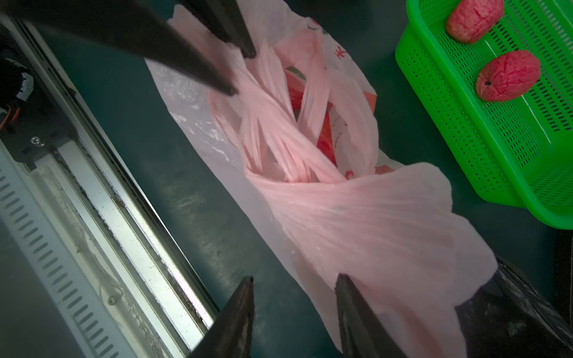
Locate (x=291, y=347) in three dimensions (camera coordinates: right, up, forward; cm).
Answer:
(0.3, -21.8, 27.4)

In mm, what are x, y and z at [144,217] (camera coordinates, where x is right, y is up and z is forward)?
(-200, -54, 278)

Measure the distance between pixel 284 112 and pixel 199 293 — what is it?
270 millimetres

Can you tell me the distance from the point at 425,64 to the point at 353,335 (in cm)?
37.9

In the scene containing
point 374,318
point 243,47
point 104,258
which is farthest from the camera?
point 104,258

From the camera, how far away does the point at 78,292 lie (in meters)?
0.253

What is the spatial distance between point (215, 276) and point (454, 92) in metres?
0.425

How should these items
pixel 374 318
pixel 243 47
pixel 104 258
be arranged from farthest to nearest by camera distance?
pixel 104 258 > pixel 243 47 > pixel 374 318

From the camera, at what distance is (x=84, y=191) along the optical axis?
27.3cm

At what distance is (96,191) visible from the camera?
10.85 inches

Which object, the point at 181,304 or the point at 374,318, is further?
the point at 181,304

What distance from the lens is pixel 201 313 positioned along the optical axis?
0.267m

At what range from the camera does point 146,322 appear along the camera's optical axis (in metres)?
0.257

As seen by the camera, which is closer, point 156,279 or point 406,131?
point 156,279

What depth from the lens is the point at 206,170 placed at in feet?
0.981

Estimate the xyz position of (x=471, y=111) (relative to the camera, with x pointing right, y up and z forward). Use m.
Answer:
(0.252, 0.083, 0.277)

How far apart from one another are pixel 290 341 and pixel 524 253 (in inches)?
16.43

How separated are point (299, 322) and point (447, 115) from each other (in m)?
0.371

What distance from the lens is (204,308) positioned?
10.59 inches

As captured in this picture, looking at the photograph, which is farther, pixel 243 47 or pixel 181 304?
pixel 181 304

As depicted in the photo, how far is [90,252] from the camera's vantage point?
0.262m

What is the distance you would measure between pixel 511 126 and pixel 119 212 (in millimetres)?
679

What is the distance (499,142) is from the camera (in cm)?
26.3
